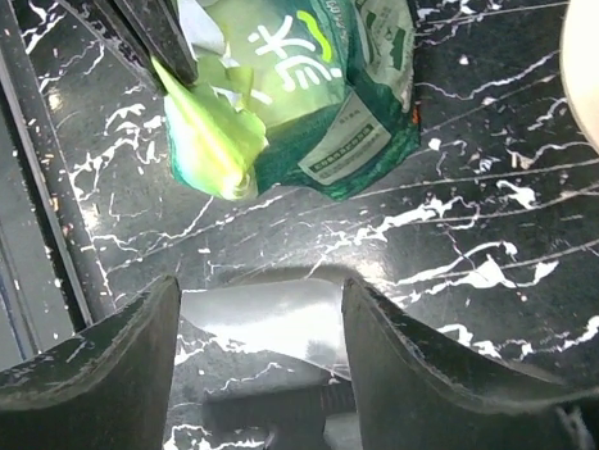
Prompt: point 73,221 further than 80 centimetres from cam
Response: no

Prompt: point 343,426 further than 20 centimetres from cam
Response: yes

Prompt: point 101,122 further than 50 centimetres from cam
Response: no

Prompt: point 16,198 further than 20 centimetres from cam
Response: yes

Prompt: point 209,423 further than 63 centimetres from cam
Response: no

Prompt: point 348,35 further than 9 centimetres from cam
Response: yes

